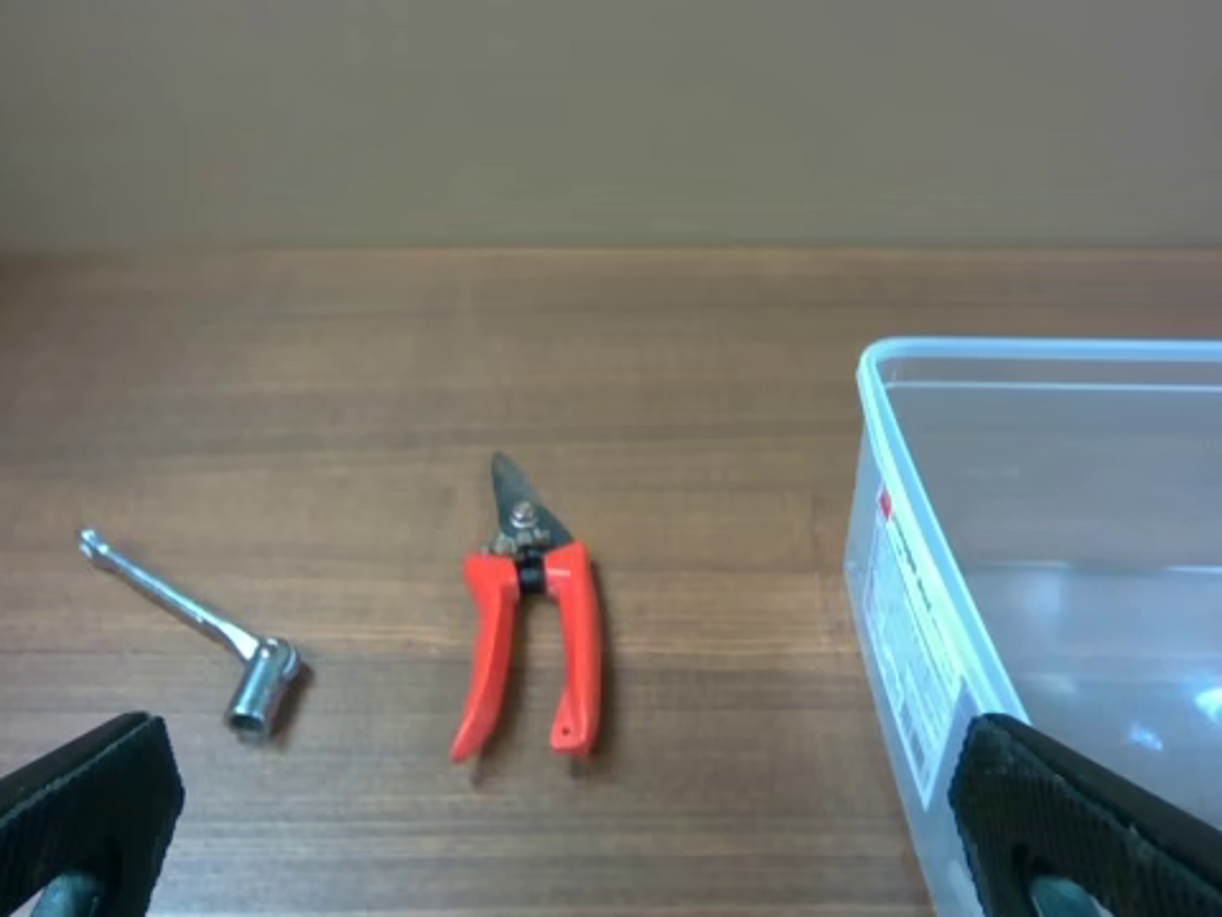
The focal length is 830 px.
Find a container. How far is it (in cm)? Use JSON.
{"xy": [1116, 546], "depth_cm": 32.6}
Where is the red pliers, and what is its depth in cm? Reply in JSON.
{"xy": [533, 561], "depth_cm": 33.9}
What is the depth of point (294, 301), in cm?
56.1
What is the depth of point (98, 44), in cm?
55.9
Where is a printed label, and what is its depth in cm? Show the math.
Location: (907, 599)
Edge pixels: (879, 491), (944, 753)
Size in pixels = sqrt((944 - 879)^2 + (753 - 491)^2) = 270 px
True size: about 7.6 cm
Depth = focal length * true size / size in pixels = 830 * 7.6 / 270 = 23.4 cm
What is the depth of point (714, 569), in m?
0.345
